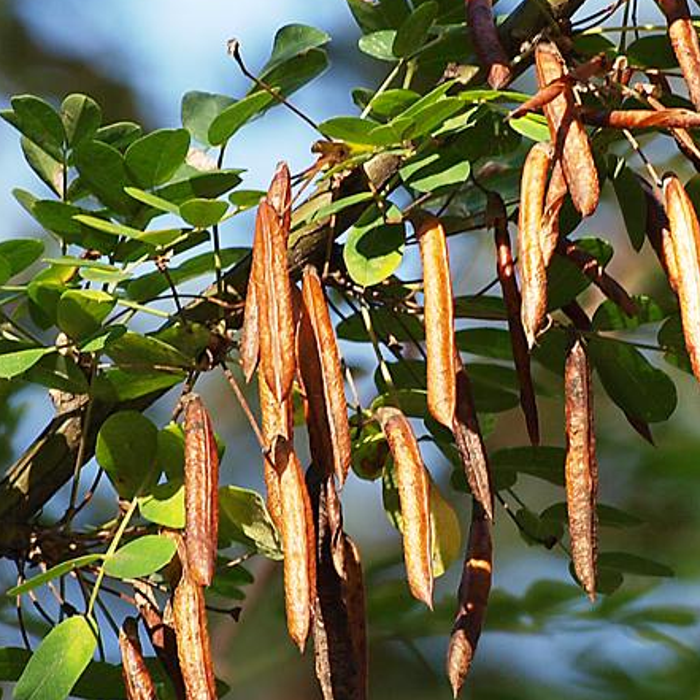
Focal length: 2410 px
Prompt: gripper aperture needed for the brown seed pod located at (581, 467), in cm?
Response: 0.6

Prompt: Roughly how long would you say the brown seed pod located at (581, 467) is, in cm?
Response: 4.6

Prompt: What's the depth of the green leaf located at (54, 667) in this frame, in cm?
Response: 44.0

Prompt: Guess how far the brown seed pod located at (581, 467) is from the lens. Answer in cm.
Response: 43.9

